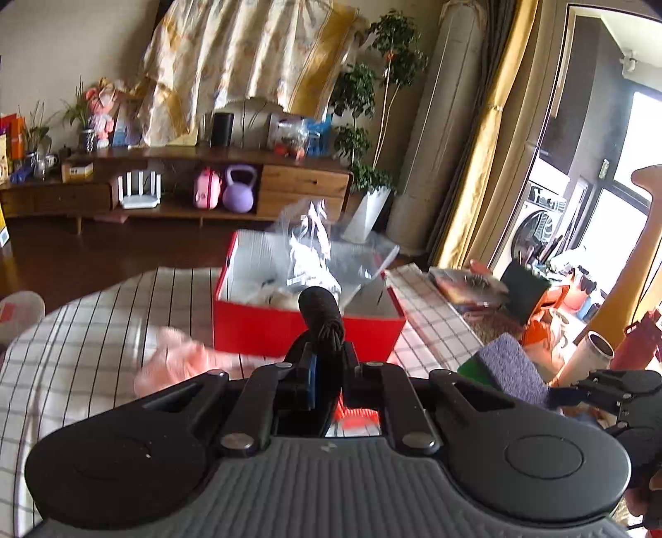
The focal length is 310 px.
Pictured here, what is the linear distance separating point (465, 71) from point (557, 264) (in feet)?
6.552

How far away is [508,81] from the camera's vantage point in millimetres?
1287

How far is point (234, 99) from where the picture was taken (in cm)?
146.6

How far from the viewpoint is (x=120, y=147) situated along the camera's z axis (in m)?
1.377

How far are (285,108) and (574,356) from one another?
1.735 m

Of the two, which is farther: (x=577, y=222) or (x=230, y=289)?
(x=577, y=222)

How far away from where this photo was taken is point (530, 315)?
2.111ft

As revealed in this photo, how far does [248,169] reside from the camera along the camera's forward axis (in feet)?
5.113

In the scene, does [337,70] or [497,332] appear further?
[337,70]

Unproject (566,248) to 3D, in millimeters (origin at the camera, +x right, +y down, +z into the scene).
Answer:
(2367, -268, 2391)

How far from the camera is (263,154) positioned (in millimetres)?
1632

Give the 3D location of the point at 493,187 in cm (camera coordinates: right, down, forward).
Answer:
(101.1, -53.8, 164.0)

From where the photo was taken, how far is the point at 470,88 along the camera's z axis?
1.442 metres

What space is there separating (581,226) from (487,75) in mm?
1991

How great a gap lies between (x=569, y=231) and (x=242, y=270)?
3050 millimetres

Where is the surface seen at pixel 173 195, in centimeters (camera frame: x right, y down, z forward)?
(-92.9, -48.0, 166.1)

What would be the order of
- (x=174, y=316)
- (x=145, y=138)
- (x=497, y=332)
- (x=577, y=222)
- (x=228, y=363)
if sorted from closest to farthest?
(x=228, y=363) < (x=174, y=316) < (x=497, y=332) < (x=145, y=138) < (x=577, y=222)

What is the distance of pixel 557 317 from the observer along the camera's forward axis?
2.021 feet

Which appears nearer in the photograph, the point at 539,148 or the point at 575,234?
the point at 539,148

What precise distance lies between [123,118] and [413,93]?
1.782 meters

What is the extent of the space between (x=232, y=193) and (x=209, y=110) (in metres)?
0.496

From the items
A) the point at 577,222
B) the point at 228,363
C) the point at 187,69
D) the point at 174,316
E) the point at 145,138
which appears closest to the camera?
the point at 228,363

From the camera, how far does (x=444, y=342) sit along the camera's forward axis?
567 millimetres
